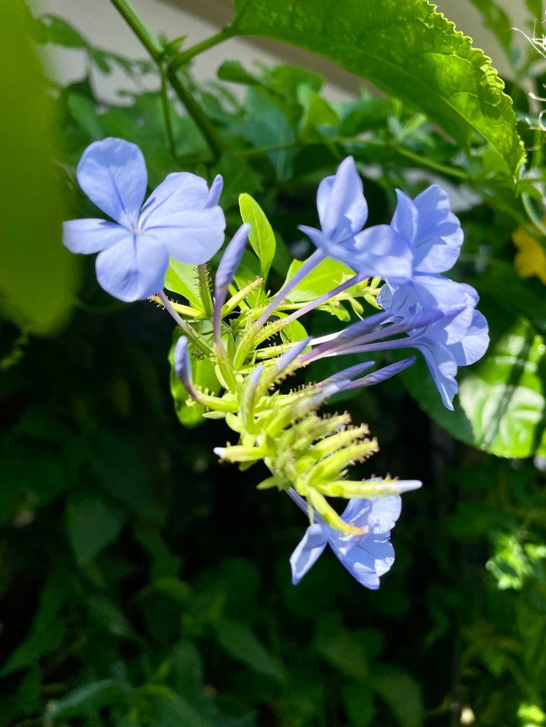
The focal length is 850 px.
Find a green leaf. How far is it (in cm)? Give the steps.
Location: (199, 378)
Edge pixels: (188, 426), (194, 348)
Apparent span = sqrt((194 - 188)^2 + (426 - 348)^2) = 78 px
Physical span ≈ 2.0 cm
Depth = focal length * physical span / apparent span = 850 * 2.0 / 78 = 21.8 cm
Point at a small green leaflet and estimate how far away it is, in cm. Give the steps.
Location: (258, 232)
Edge pixels: (247, 194), (266, 277)
Apparent span = sqrt((266 - 247)^2 + (277 - 194)^2) = 85 px
Physical span ≈ 2.0 cm
Depth = focal length * physical span / apparent span = 850 * 2.0 / 85 = 20.0 cm
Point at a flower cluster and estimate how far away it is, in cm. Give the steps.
Location: (264, 317)
Edge pixels: (108, 139), (417, 484)
Apparent span = sqrt((417 - 108)^2 + (484 - 139)^2) = 463 px
Physical span ≈ 9.1 cm
Depth = focal length * physical span / apparent span = 850 * 9.1 / 463 = 16.7 cm
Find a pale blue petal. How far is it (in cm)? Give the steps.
Location: (114, 178)
Edge pixels: (101, 141), (131, 228)
Apparent span = sqrt((131 - 101)^2 + (228 - 141)^2) = 92 px
Physical span ≈ 1.8 cm
Depth = focal length * physical span / apparent span = 850 * 1.8 / 92 = 16.6 cm
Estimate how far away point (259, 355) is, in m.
0.184
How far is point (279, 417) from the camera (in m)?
0.163
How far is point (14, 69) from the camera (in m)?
0.100
